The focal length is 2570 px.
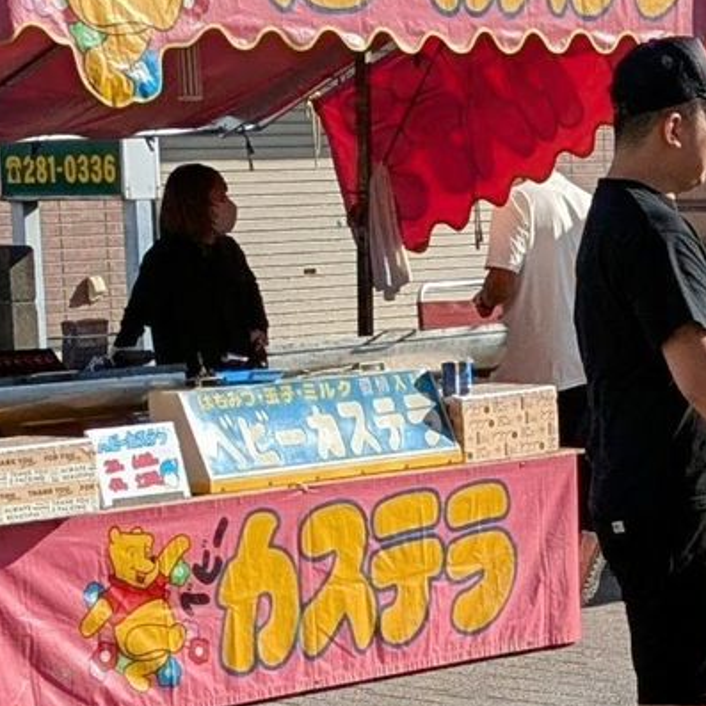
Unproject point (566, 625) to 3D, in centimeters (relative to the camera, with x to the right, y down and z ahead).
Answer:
(80, 102, 966)

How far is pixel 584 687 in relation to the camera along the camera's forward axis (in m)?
8.91

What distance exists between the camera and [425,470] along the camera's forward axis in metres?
9.16

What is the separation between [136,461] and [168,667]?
69cm

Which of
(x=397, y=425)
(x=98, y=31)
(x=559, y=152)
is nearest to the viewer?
(x=98, y=31)

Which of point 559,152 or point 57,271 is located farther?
point 57,271

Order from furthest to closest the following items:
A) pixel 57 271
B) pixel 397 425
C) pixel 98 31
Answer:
pixel 57 271 → pixel 397 425 → pixel 98 31

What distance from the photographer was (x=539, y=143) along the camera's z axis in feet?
35.9

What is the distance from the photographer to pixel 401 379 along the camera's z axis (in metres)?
9.33

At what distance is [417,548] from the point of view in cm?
914

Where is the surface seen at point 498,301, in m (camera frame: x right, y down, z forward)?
(0.59, -0.21, 10.42)

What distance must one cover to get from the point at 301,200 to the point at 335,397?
997cm

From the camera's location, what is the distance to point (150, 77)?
7.84 metres

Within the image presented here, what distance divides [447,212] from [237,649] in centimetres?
320

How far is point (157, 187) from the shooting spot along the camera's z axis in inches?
624

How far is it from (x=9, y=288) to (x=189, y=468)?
3.77 m

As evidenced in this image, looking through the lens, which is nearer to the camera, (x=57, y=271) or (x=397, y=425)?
(x=397, y=425)

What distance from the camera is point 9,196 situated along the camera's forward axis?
47.0 feet

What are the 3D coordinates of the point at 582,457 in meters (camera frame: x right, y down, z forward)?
(0.93, 0.42, 10.44)

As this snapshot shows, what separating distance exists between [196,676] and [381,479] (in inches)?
40.0

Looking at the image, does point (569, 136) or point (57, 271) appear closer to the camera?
point (569, 136)

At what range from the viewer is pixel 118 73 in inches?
305

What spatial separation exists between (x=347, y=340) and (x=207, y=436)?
144 centimetres
